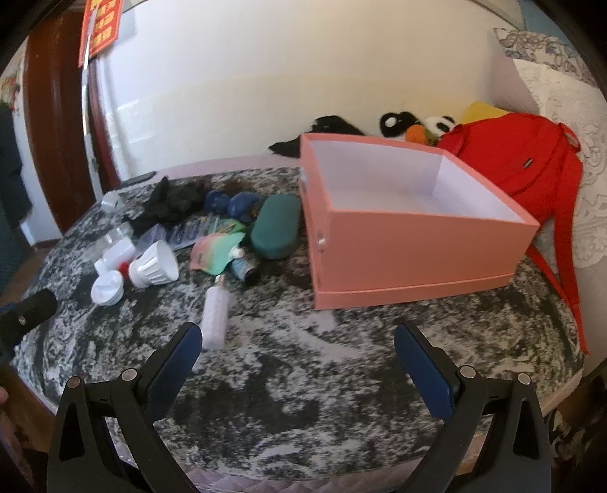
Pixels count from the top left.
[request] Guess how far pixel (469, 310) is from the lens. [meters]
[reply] It's 0.250 m away.
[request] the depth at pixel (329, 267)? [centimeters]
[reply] About 21.9 cm.
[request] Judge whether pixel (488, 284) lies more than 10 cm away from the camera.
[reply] Yes
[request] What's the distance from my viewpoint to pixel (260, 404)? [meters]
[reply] Roughly 0.183 m from the viewpoint.
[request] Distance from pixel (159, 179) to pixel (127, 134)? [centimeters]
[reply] Looks like 42.4 cm.
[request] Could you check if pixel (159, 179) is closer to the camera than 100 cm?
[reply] Yes
